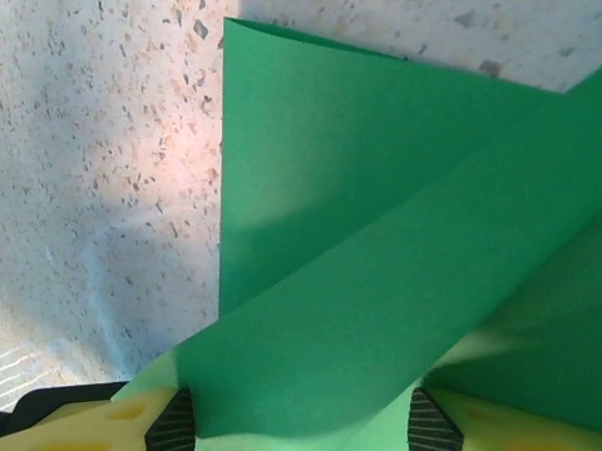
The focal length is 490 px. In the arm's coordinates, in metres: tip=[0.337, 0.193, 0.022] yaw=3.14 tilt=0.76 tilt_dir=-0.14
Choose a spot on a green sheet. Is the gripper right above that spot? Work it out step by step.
Green sheet: pixel (398, 193)
Going straight down, the gripper lands at: (302, 411)
Offset right in the image ≈ 0.011 m
Offset up in the image ≈ 0.043 m
Image right, in the arm's axes = (cos(yaw), sin(yaw)) = (cos(3.14), sin(3.14)) = (-1.000, 0.002)
Image up, in the arm's axes = (-sin(yaw), cos(yaw)) = (-0.002, -1.000)
Move = offset right * image right + offset up * image up = 0.011 * (-1.000, 0.002) + 0.043 * (-0.002, -1.000) = (-0.011, -0.043) m
Goal = tip + move = (0.337, 0.193) + (-0.011, -0.043) = (0.326, 0.150) m
Length of the move = sqrt((-0.011)^2 + (-0.043)^2) = 0.044 m
Lined up (within 0.02 m)? 0.044 >= 0.02, so no
